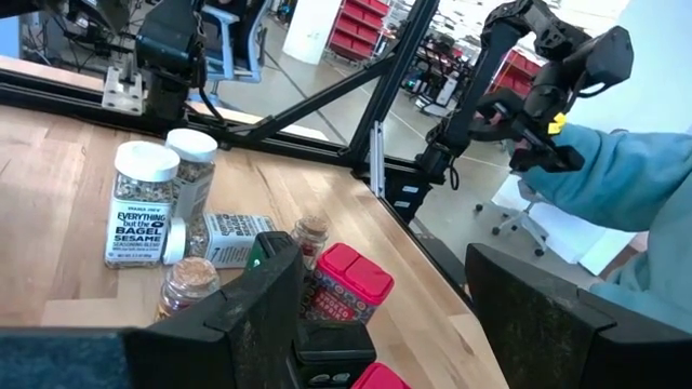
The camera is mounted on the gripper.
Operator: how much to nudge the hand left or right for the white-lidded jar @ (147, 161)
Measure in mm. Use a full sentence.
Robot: Relative to the jaws, the side-to-side position of the white-lidded jar @ (147, 161) is 169 mm to the left.
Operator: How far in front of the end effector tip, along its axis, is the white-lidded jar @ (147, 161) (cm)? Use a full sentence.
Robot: The remaining forward travel before the fingers are even with the white-lidded jar @ (147, 161) is 17.1 cm.
